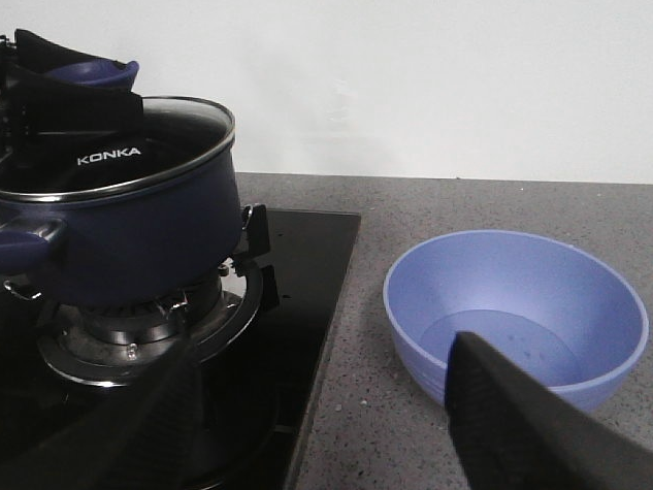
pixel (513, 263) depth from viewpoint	37.2cm.
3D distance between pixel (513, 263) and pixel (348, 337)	13.5cm.
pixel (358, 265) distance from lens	47.0cm.
